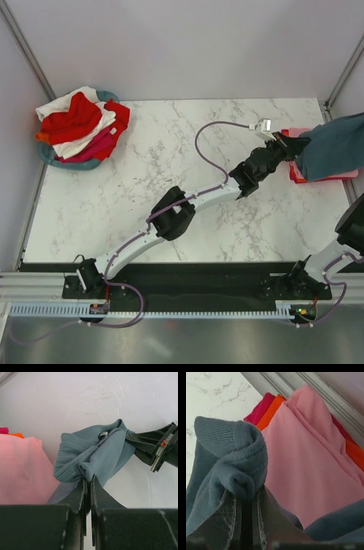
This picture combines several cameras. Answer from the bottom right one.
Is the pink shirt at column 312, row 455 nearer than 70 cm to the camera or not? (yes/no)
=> yes
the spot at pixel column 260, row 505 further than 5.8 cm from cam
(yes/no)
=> yes
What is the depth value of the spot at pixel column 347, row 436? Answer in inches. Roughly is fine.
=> 16
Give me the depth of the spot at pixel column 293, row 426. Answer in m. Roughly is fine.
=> 0.35
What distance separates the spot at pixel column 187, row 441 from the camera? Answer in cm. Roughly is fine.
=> 51
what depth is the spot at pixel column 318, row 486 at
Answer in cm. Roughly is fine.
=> 32
